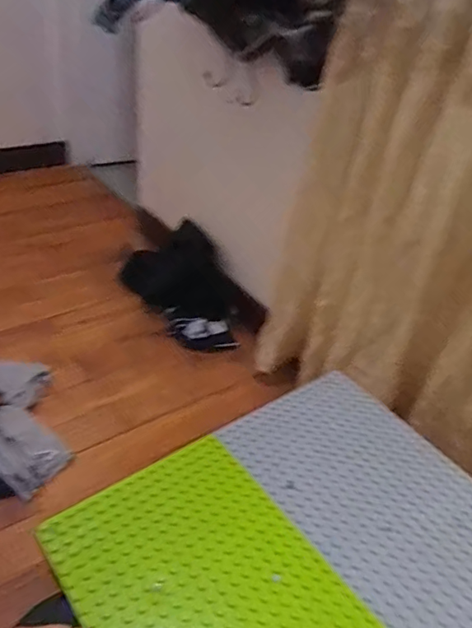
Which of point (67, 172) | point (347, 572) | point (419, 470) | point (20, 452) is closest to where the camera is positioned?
point (347, 572)

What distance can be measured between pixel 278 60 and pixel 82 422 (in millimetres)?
847

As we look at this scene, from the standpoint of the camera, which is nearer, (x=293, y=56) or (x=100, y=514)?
(x=100, y=514)

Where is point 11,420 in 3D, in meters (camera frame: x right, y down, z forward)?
(-0.454, 0.216, 1.025)

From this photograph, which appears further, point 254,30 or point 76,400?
point 76,400

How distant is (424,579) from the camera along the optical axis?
58.2cm

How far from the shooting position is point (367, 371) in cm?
91.4

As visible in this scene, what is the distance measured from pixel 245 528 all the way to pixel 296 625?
0.118m

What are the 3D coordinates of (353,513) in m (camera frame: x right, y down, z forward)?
(0.148, 0.250, 0.640)

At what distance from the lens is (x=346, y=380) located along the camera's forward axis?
2.736 ft

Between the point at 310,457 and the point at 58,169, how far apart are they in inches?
67.41

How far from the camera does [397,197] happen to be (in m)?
0.830

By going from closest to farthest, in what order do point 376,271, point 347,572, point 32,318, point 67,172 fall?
point 347,572
point 376,271
point 32,318
point 67,172

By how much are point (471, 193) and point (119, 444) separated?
79.1 cm

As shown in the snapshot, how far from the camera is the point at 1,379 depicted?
1.099 meters

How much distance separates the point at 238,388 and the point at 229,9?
0.779 metres

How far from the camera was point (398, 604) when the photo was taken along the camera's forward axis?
556mm

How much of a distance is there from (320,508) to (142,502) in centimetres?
22.2

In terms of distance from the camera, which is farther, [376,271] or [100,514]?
[376,271]

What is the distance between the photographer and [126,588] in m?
0.539

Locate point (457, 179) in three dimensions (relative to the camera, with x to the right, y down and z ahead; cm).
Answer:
(30.2, -18.3, 70.8)

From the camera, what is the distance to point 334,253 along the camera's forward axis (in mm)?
992

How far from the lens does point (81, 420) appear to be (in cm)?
109.5
